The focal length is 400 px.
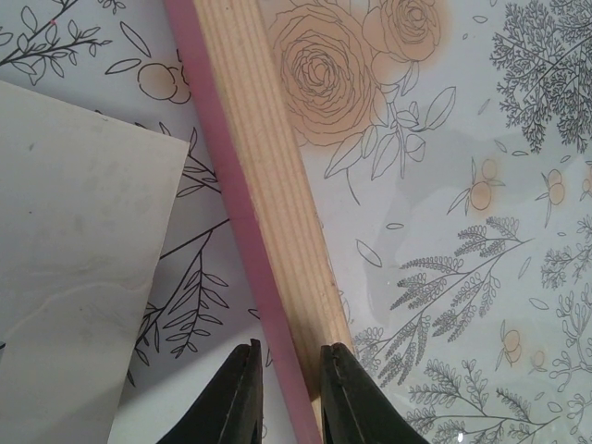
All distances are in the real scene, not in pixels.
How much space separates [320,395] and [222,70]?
0.244 feet

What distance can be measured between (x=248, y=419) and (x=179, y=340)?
0.034 meters

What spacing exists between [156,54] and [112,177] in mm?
35

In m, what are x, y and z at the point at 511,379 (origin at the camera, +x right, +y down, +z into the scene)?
(0.086, 0.063, 0.163)

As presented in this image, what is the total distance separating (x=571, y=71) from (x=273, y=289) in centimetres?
17.1

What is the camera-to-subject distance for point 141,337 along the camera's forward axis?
0.097m

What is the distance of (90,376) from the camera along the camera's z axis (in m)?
0.086

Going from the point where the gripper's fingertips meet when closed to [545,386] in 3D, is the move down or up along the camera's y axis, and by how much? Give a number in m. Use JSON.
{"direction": "down", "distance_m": 0.036}

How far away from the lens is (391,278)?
0.133 m

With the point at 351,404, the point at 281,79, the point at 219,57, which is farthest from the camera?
the point at 281,79

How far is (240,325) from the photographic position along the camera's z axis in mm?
109

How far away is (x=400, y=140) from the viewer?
0.133 meters

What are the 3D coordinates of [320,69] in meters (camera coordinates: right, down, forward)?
(0.007, -0.045, 0.119)

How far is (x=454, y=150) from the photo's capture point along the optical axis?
5.71 inches

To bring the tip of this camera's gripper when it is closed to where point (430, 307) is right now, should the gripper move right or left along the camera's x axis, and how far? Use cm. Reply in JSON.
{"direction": "right", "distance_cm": 4.8}

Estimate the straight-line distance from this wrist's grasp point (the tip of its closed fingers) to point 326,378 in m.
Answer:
0.016

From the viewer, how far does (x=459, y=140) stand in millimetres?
146

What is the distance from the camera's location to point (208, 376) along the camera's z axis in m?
0.105

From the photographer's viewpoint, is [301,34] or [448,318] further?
[448,318]

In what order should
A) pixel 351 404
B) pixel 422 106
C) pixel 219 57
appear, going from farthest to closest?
pixel 422 106, pixel 219 57, pixel 351 404

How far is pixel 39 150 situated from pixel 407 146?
10.6cm

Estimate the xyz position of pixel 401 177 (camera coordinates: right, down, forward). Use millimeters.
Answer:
(35, -15, 134)

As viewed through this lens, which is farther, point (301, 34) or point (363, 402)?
point (301, 34)

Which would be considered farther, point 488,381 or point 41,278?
point 488,381

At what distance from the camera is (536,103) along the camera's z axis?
0.166m

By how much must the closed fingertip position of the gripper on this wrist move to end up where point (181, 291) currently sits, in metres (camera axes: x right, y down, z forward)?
(-0.028, -0.016, 0.006)

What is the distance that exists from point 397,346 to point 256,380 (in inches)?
2.60
